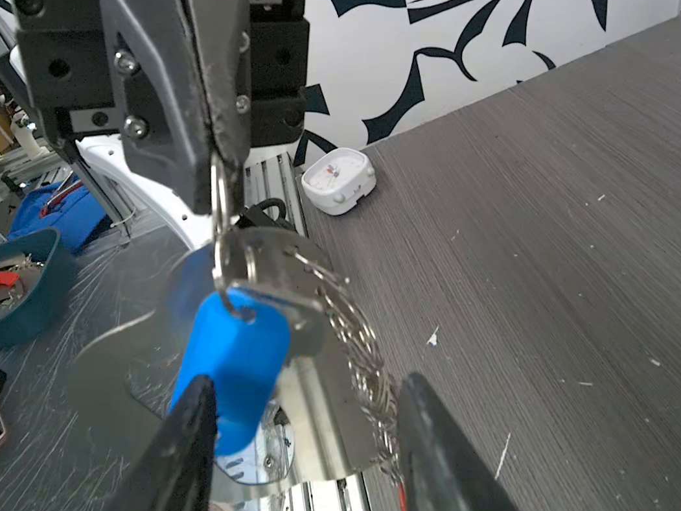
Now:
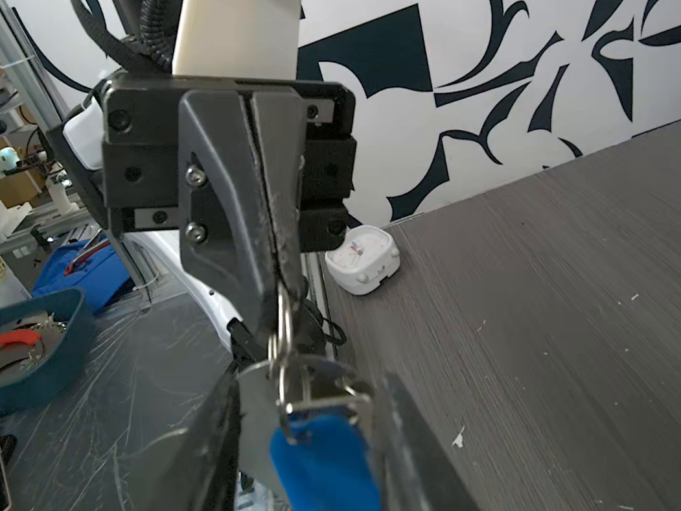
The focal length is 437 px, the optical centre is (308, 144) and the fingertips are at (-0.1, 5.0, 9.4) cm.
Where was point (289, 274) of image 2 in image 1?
[226, 144]
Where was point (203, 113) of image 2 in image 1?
out of view
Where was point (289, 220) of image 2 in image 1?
[226, 95]
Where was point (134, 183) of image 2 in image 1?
[62, 79]
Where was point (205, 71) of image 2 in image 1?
out of view
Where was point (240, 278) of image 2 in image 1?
[176, 158]
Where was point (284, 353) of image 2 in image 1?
[219, 225]
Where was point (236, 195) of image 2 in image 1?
[164, 68]
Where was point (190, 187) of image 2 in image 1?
[122, 75]
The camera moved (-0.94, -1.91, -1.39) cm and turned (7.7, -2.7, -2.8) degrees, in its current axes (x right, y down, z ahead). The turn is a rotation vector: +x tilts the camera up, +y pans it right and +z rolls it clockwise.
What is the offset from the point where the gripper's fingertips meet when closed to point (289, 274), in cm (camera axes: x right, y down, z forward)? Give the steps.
In image 1: (226, 144)
Lens distortion: small, but non-square pixels can throw off triangulation
Estimated depth ≈ 11.0 cm
Right of the camera ≈ -0.5 cm
Down from the camera ≈ 3.1 cm
Offset = (right, down, depth) − fingertips = (-0.5, 3.1, 11.0) − (-0.1, 5.0, 9.4) = (-0.4, -1.9, 1.6) cm
Between the fingers? no
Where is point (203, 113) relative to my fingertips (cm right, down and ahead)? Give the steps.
In image 1: out of view, so can't triangulate
Estimated depth ≈ 14.3 cm
Right of the camera = (x − centre x) × depth ÷ focal length = (203 − 308) × 14.3 ÷ 437 = -3.4 cm
Down from the camera = (y − centre y) × depth ÷ focal length = (113 − 144) × 14.3 ÷ 437 = -1.0 cm
Offset = (right, down, depth) − fingertips = (-3.4, -1.0, 14.3) − (-0.1, 5.0, 9.4) = (-3.3, -6.0, 4.9) cm
Between the fingers? no
